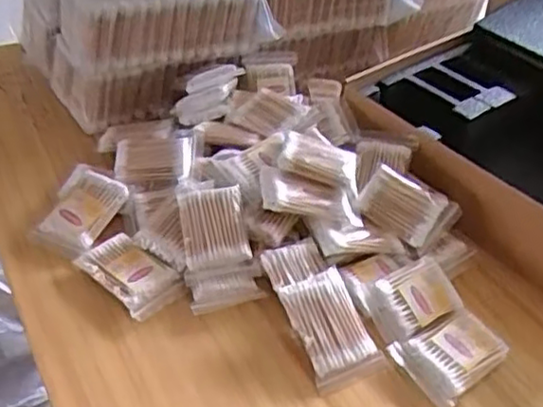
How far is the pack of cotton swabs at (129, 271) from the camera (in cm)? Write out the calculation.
Endpoints: (99, 244), (165, 306)
Actual size ≈ 8.0 cm
Size in pixels = √((165 - 99)² + (306 - 244)²) = 91 px
Focal length ≈ 670 px
Depth = focal length × actual size / size in pixels = 670 × 8.0 / 91 = 58.9 cm
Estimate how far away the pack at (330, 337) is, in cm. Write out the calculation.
Endpoints: (308, 277), (353, 380)
Actual size ≈ 9.4 cm
Size in pixels = √((353 - 308)² + (380 - 277)²) = 112 px
Depth = focal length × actual size / size in pixels = 670 × 9.4 / 112 = 56.2 cm
